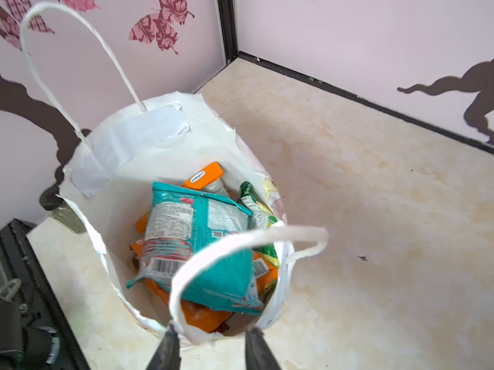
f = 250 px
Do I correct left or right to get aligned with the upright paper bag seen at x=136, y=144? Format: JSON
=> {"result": "left"}
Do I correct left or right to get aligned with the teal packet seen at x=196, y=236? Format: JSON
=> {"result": "left"}
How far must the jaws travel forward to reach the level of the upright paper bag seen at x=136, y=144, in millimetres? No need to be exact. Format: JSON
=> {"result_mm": 228}
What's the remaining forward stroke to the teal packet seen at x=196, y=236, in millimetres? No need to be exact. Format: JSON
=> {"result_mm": 151}
